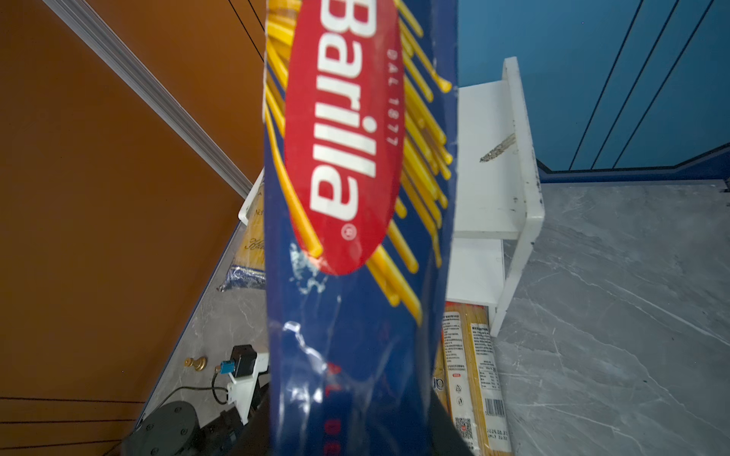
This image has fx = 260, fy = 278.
If you measured from the camera, would the dark blue Barilla bag at (356, 197) or point (87, 158) be closer?
[A] point (87, 158) [B] the dark blue Barilla bag at (356, 197)
Answer: B
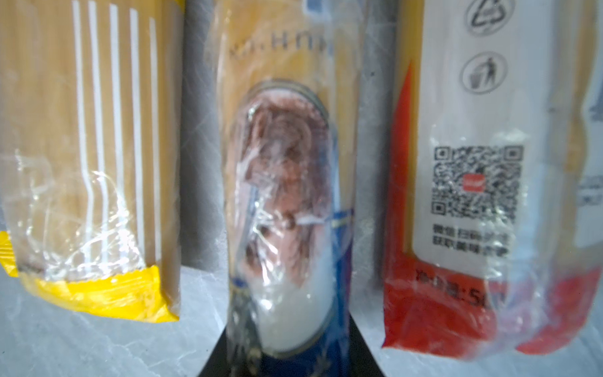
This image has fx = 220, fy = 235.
If you measured from the camera, would point (187, 71) or point (271, 323) be closer?
[A] point (271, 323) [B] point (187, 71)
Answer: A
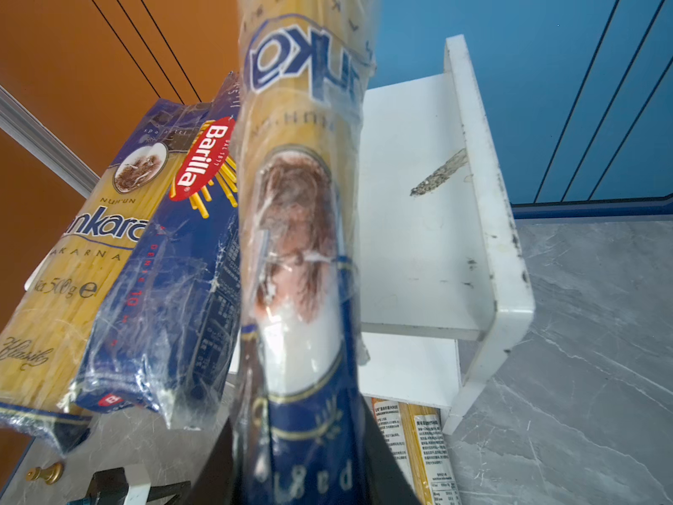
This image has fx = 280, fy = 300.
If you measured from the camera, would point (507, 489) or the ankara pasta package at (57, 279) be closer?
[A] point (507, 489) [B] the ankara pasta package at (57, 279)
Answer: B
